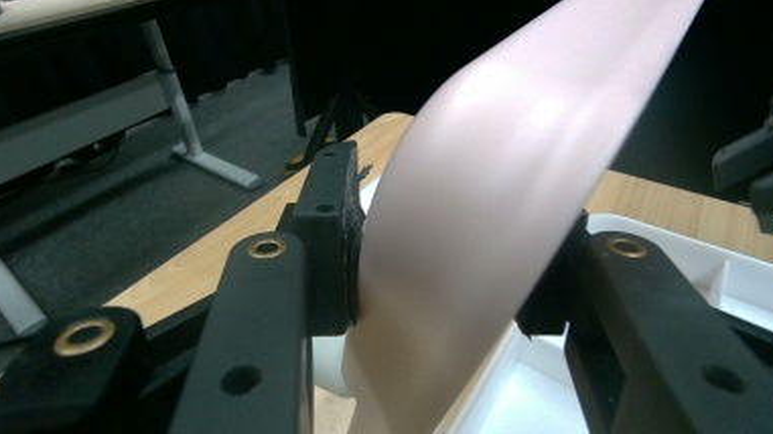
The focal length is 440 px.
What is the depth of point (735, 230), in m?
0.433
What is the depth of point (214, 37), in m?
2.178
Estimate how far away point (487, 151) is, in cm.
7.1
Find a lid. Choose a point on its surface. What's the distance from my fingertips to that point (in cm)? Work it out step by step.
Where the fingertips would meet: pixel (409, 171), depth ~ 10.8 cm
Lid: pixel (508, 181), depth ~ 6.9 cm
Ahead = object depth - fingertip depth = 6.9 - 10.8 = -3.9 cm
Right of the fingertips ~ 1.4 cm
Down from the fingertips ~ 0.3 cm
Straight-line distance = sqrt(ahead**2 + right**2 + down**2) = sqrt((-3.9)**2 + 1.4**2 + 0.3**2) = 4.2 cm
